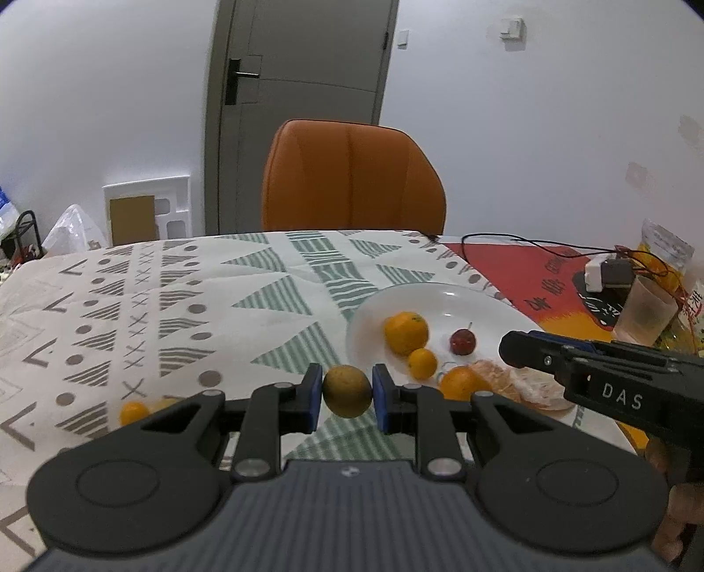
Query: How far is the round green-brown fruit at x=346, y=391 from where the picture was taken? [inches] Leave out the unit.
Result: 5.0
Query: Which is at less depth: the orange chair at x=353, y=176 or the red cherry-like fruit at x=462, y=343?
Result: red cherry-like fruit
Query: Checking: how far is point x=164, y=290 from my camera right now? [inches] Leave out the unit.
Result: 12.3
Query: From point x=551, y=321, how far is the charger at x=604, y=272? [inches] Leave out the unit.
Result: 8.7
Query: Work out which of the charger at x=604, y=272 and the white plate at x=444, y=295 is closer to the camera.
Result: white plate
